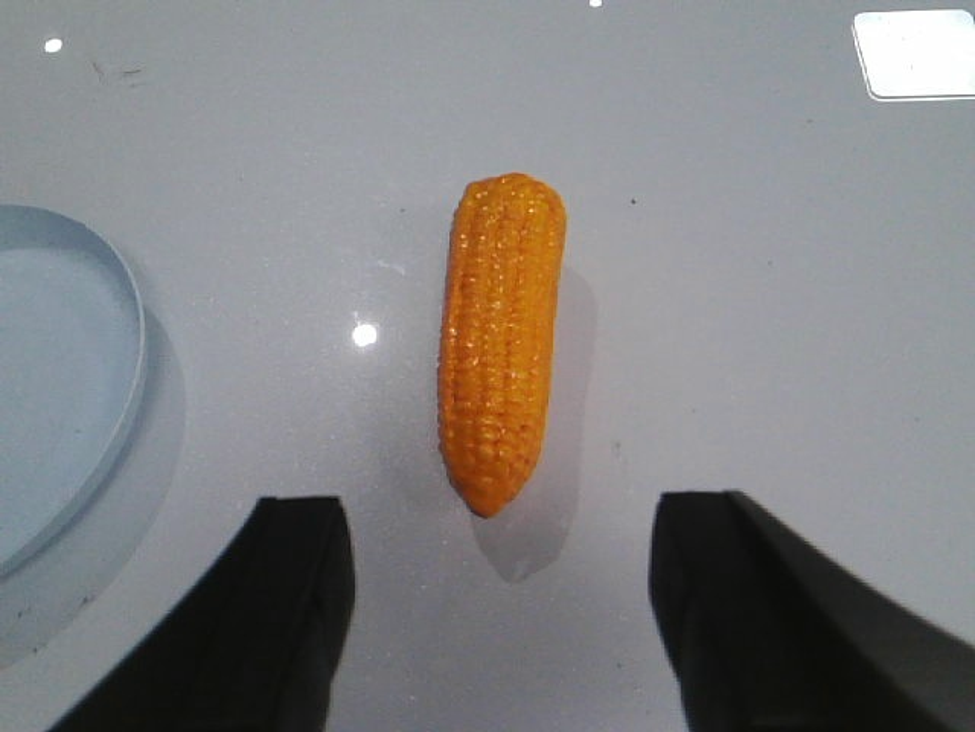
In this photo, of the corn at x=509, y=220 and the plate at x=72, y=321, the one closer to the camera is the corn.
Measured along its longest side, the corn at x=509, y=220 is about 13.4cm.
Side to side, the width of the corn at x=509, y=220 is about 4.1cm.
